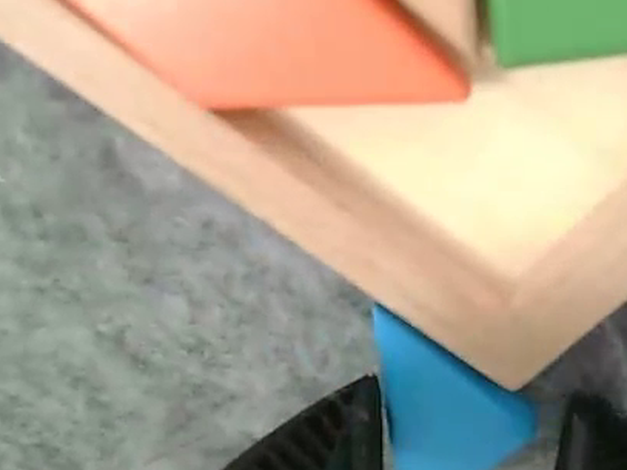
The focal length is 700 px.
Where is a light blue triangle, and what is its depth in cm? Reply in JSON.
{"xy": [447, 418], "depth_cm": 12.3}
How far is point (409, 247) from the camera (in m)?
0.107
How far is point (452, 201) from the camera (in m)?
0.108
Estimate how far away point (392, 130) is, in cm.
10.3
